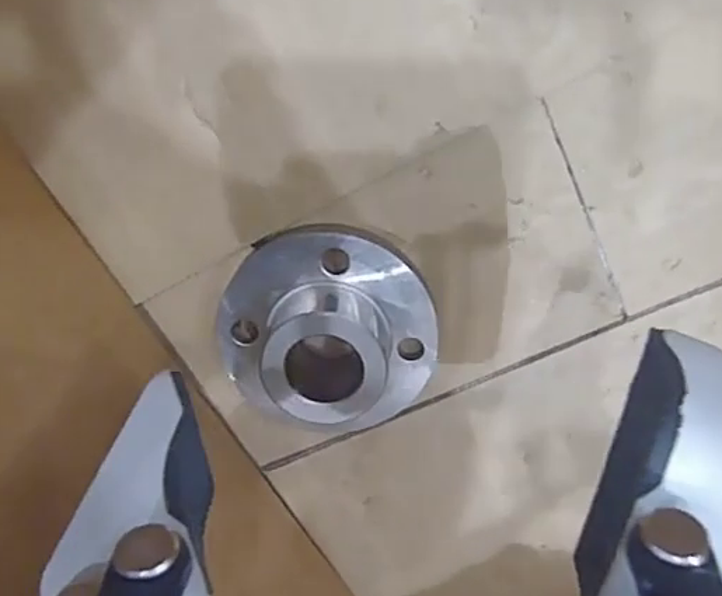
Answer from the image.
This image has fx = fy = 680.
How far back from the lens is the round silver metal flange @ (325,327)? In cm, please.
~16.0 cm
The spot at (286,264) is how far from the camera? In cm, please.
~16.5 cm
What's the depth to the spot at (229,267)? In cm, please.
~17.2 cm
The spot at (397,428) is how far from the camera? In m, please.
~0.185 m
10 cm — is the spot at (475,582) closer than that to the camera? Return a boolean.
false
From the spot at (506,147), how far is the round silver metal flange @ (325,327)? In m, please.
~0.059 m
